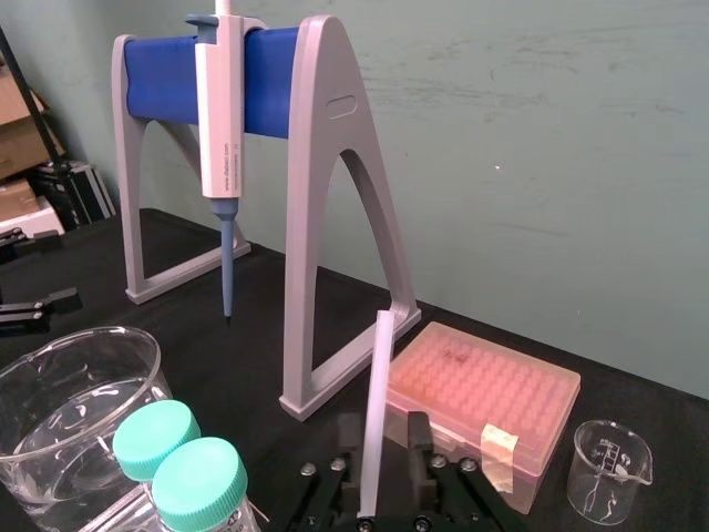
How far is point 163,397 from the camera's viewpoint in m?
0.24

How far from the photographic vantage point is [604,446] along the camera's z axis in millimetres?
267

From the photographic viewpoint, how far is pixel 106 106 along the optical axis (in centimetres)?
127.6

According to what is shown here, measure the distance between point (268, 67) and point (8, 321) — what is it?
0.859 feet

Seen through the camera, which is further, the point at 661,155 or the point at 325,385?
the point at 661,155

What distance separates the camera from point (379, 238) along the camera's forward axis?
376 millimetres

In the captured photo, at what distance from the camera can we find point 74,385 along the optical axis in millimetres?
263

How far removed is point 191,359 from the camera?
417 millimetres

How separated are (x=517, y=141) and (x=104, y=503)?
0.60 metres

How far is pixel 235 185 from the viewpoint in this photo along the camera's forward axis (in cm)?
32.0

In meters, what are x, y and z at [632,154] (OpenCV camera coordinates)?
(0.332, -0.144, 0.526)

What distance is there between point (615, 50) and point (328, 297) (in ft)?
1.41

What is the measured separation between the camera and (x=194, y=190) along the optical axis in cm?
120.5

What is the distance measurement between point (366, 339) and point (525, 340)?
0.482 feet

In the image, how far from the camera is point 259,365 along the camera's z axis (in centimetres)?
40.3

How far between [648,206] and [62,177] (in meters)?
1.14

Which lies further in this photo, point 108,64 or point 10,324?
point 108,64

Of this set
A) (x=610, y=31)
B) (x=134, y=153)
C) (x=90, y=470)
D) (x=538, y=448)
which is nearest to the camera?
(x=90, y=470)

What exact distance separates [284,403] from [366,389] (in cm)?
6.9

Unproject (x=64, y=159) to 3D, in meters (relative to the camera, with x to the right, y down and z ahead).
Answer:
(-1.135, -0.440, 1.669)

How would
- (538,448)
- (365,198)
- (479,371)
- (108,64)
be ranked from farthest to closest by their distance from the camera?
(108,64) → (365,198) → (479,371) → (538,448)

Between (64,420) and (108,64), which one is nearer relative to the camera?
(64,420)

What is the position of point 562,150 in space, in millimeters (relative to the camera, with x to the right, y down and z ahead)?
(268, -162, 572)
